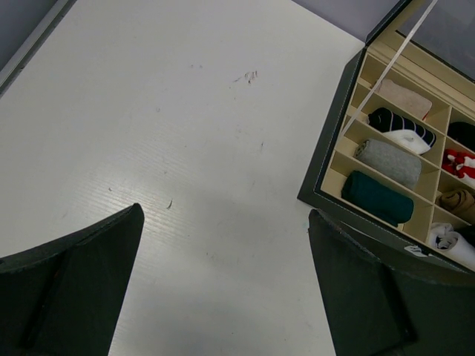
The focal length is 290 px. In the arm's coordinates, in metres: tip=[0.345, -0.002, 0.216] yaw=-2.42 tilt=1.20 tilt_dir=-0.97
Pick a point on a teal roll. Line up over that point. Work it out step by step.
Teal roll: pixel (365, 192)
Where the gripper would land: (181, 244)
Offset right in the picture ≈ 0.224 m
Offset up in the picture ≈ 0.068 m
Picture right, in the arm's axes = (cos(yaw), sin(yaw)) = (cos(-2.42), sin(-2.42)) = (-0.751, -0.661)
Picture up, in the arm's axes = (-sin(yaw), cos(yaw)) = (0.661, -0.751)
Move = offset right × picture right + offset up × picture up = 0.224 × (-0.751, -0.661) + 0.068 × (0.661, -0.751) = (-0.123, -0.199) m
Target = tip + move = (0.345, -0.002) + (-0.123, -0.199) = (0.222, -0.201) m
Distance to move = √((-0.123)² + (-0.199)²) = 0.234 m
Already lined up (within 0.02 m)? 0.234 ≥ 0.02, so no
